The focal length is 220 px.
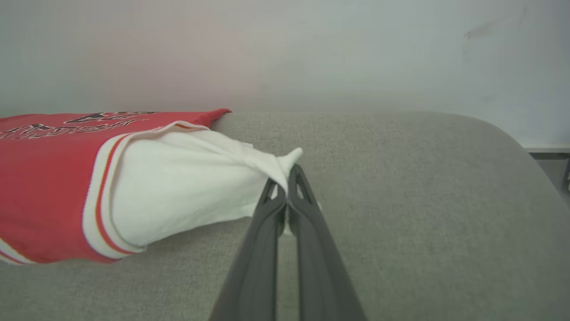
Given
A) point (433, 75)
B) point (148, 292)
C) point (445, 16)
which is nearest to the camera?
point (148, 292)

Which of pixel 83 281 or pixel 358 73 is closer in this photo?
pixel 83 281

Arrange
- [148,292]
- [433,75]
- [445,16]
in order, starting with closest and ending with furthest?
[148,292] → [445,16] → [433,75]

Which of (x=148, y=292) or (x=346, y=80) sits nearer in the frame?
(x=148, y=292)

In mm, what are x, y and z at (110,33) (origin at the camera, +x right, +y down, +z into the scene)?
(-266, -192, 320)

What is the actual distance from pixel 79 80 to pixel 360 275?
541 millimetres

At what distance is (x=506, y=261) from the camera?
168mm

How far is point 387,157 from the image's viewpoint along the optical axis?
0.230 metres

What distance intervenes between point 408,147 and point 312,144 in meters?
0.108

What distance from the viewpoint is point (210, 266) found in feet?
0.529

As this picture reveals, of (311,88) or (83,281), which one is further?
(311,88)

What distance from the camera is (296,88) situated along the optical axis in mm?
409

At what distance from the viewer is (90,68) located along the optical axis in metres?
0.365

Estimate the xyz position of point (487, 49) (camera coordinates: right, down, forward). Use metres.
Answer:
(0.348, -0.186, 0.350)

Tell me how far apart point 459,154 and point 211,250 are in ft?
0.904

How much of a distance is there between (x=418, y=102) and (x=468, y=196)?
0.299 metres

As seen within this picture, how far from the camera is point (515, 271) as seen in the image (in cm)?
16.4

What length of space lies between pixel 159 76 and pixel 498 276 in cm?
51.1

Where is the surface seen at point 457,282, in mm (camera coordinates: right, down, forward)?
(132, 95, 158)

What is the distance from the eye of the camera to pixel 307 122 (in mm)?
266

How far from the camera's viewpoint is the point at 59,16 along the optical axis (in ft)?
0.970

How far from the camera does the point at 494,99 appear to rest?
0.438 metres

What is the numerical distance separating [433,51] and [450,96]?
0.128 m
